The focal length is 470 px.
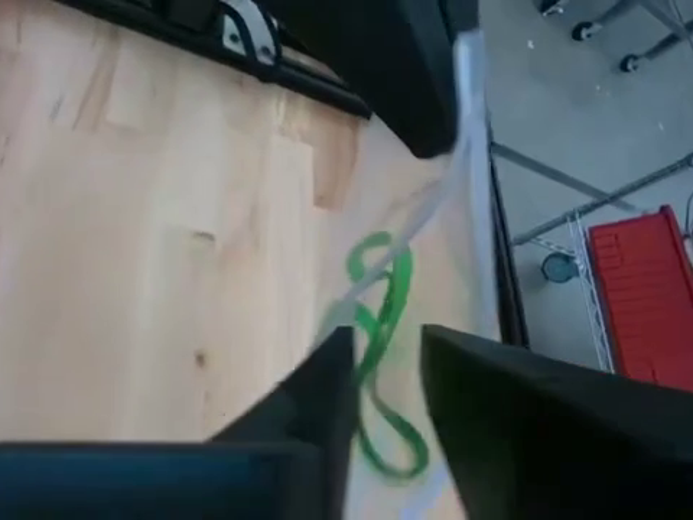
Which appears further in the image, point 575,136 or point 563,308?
point 575,136

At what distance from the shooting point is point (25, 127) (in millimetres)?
316

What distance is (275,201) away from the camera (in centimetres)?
40.7

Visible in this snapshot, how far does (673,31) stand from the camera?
10.247 ft

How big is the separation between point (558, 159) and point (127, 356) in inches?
94.20

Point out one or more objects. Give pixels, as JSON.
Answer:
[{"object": "green band", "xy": [377, 295]}]

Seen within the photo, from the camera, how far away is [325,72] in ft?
1.576

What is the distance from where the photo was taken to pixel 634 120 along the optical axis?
3.040m

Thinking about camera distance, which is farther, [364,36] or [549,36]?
[549,36]

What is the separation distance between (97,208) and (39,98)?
0.297 ft

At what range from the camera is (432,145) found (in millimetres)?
94

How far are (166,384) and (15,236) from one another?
0.134 meters

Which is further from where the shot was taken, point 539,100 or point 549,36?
point 549,36

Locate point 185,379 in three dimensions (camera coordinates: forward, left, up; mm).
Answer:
(316, 110, -81)

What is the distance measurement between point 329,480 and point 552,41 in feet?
10.731

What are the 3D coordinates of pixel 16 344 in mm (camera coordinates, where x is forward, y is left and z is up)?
(272, 195, -50)

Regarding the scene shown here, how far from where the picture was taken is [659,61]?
3.644 meters

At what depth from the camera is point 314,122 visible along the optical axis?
0.467 m
